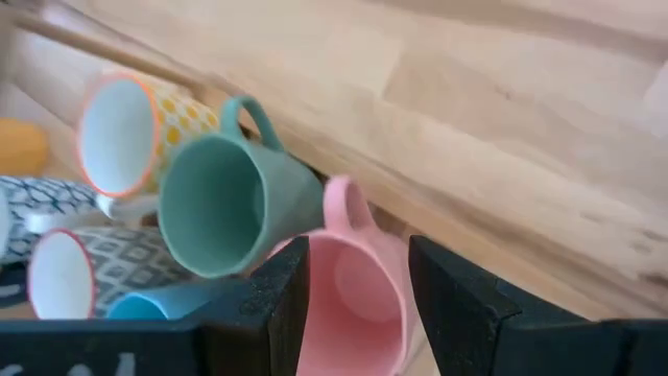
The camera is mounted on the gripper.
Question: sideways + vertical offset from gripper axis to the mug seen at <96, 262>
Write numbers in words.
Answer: Left by eighteen centimetres; down by eight centimetres.

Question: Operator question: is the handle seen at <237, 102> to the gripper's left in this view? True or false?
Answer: True.

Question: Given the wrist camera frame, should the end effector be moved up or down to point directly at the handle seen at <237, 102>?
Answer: Up.

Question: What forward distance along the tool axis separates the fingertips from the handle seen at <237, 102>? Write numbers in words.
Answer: Thirteen centimetres.

